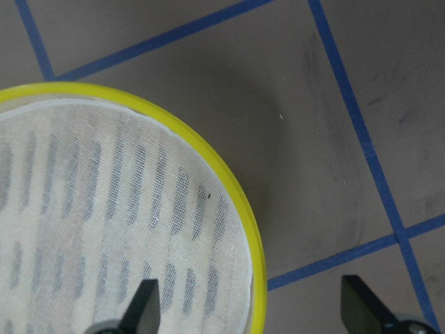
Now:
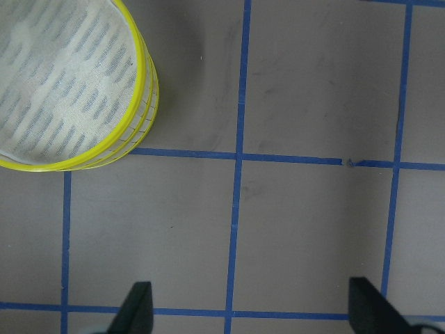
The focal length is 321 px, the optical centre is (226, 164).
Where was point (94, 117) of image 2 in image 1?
[186, 314]
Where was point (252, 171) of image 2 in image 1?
[430, 249]
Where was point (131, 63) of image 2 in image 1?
[208, 194]
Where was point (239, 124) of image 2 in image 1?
[381, 187]
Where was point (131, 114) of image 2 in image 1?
[266, 306]
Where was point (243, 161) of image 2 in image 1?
[411, 240]
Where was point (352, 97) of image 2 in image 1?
out of view
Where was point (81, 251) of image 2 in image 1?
out of view
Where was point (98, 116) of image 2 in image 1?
[191, 308]
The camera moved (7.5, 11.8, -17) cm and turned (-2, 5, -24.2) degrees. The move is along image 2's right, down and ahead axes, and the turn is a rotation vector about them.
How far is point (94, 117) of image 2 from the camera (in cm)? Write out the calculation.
In image 1: (186, 314)
Lens distortion: small
Corrected for the turn = (186, 314) rotated by (2, -5, 24.2) degrees = (102, 269)
Shift in y = 269 − 117 = 152 px
Pixels from centre = 269 − 164 = 105 px
Depth = (focal length × move down − pixels from centre × move ahead) ÷ shift = (321 × 11.8 − 105 × (-17)) ÷ 152 = (3787.8 − (-1785)) ÷ 152 = 5572.8 ÷ 152 = 36.7 cm
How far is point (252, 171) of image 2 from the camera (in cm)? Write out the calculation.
In image 1: (430, 249)
Lens distortion: small
Corrected for the turn = (430, 249) rotated by (2, -5, 24.2) degrees = (345, 300)
Shift in y = 300 − 171 = 129 px
Pixels from centre = 300 − 164 = 136 px
Depth = (focal length × move down − pixels from centre × move ahead) ÷ shift = (321 × 11.8 − 136 × (-17)) ÷ 129 = (3787.8 − (-2312)) ÷ 129 = 6099.8 ÷ 129 = 47.3 cm
